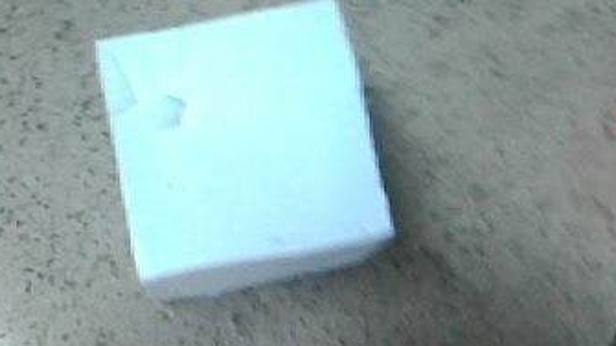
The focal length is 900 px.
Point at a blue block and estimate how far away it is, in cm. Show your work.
Location: (238, 115)
Opposite edges: (120, 174), (368, 127)
Apparent span = √((368 − 120)² + (174 − 127)²) = 252 px
True span ≈ 6.0 cm
Distance = focal length × true span ÷ apparent span = 900 × 6.0 ÷ 252 = 21.4 cm
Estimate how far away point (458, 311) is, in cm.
26.9
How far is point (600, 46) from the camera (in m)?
0.287
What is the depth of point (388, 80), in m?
0.282
